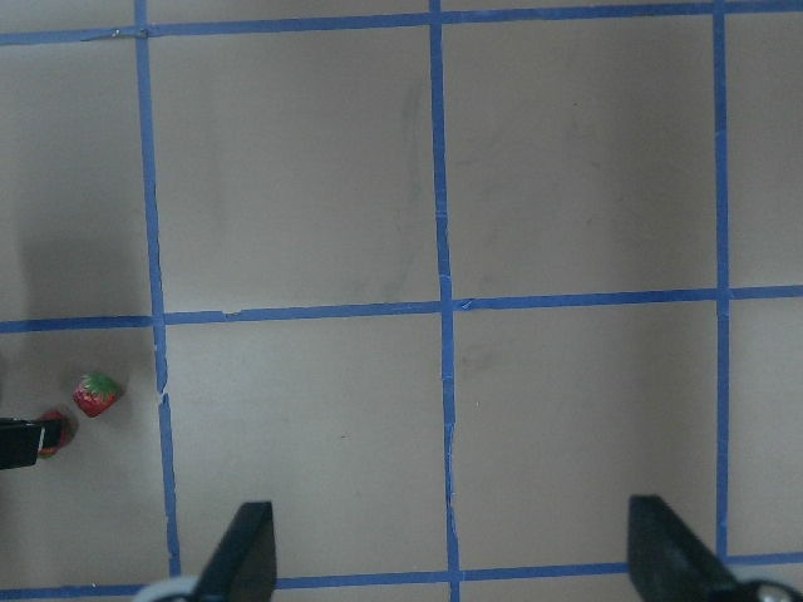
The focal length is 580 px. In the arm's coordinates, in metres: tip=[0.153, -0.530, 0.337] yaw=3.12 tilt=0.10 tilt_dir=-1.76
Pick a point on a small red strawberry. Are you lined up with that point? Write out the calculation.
Small red strawberry: pixel (95, 391)
Going straight down, the gripper lands at: (415, 368)
Offset right in the picture ~ -0.259 m
Offset up in the picture ~ -0.011 m
Picture right, in the arm's axes = (cos(yaw), sin(yaw)) = (cos(3.12), sin(3.12)) = (-1.000, 0.022)
Picture up, in the arm's axes = (-sin(yaw), cos(yaw)) = (-0.022, -1.000)
Move = offset right * picture right + offset up * picture up = -0.259 * (-1.000, 0.022) + (-0.011) * (-0.022, -1.000) = (0.259, 0.005) m
Goal = tip + move = (0.153, -0.530) + (0.259, 0.005) = (0.412, -0.525) m
Distance to move = sqrt(0.259**2 + 0.005**2) = 0.259 m
Lined up (within 0.02 m)? 0.259 >= 0.02, so no
